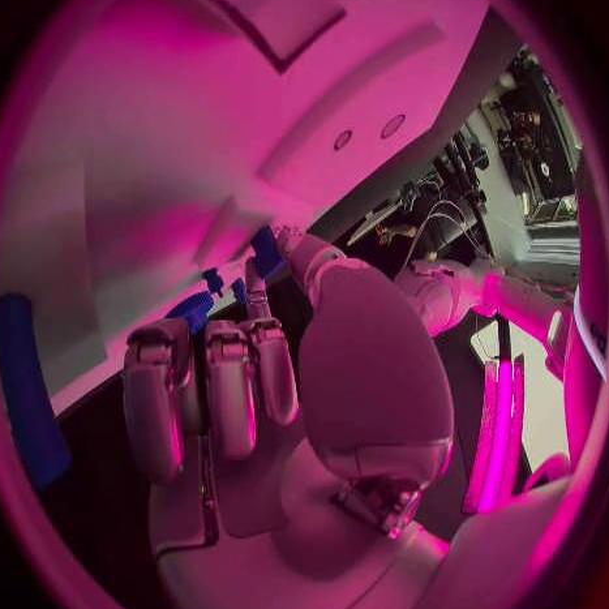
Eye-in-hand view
### How far away from the viewer does point (309, 149) sit?
[a] 7.6 cm [b] 5.1 cm [c] 11.1 cm [d] 3.5 cm
a

### distance camera point (138, 290)
[a] 7.6 cm [b] 1.0 cm [c] 2.0 cm [d] 3.9 cm
a

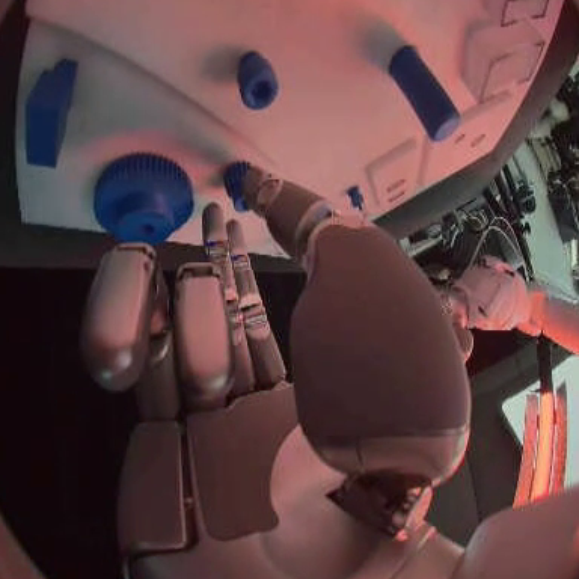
### How far away from the viewer does point (118, 211) sit?
[a] 17.3 cm [b] 4.1 cm [c] 8.4 cm
c

### distance camera point (377, 61)
[a] 6.4 cm [b] 9.5 cm
a

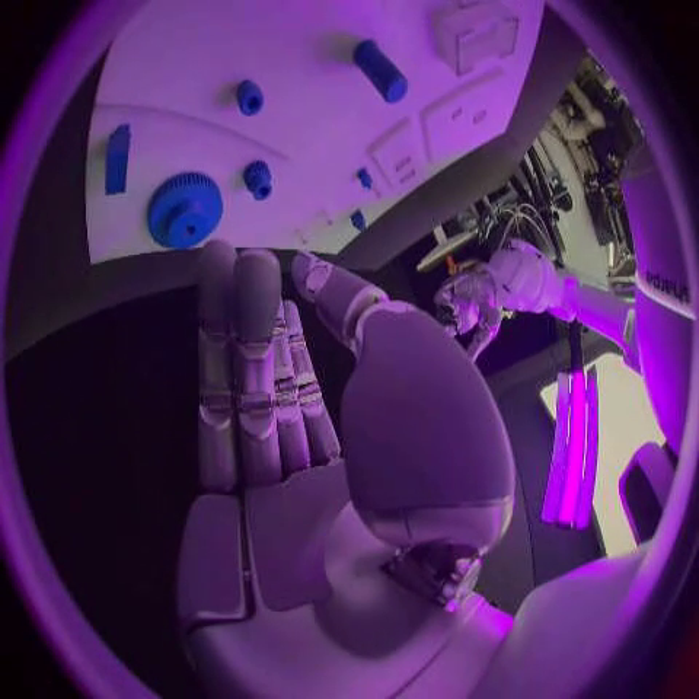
### How far away from the viewer does point (252, 242) sit?
[a] 21.0 cm [b] 36.7 cm [c] 12.1 cm [d] 64.0 cm
a

### distance camera point (417, 156)
[a] 9.4 cm [b] 41.2 cm [c] 86.5 cm [d] 19.7 cm
d

